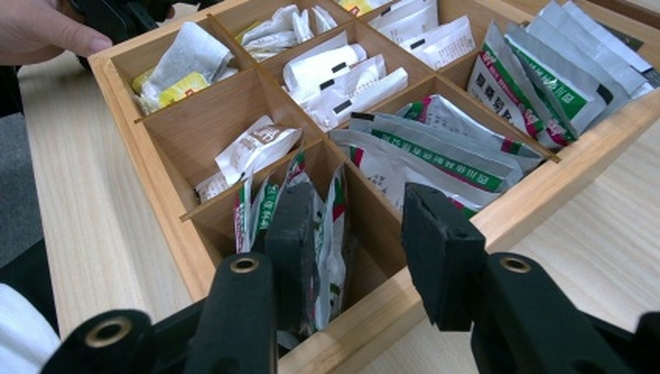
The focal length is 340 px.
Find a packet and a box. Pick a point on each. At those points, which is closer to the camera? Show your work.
Packet: at (477, 165), depth ~ 14.2 cm
Box: at (175, 139), depth ~ 19.1 cm
Depths: 14.2 < 19.1
Answer: packet
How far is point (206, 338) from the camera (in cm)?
5.1
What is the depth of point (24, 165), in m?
1.11
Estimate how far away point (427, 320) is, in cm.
17.8
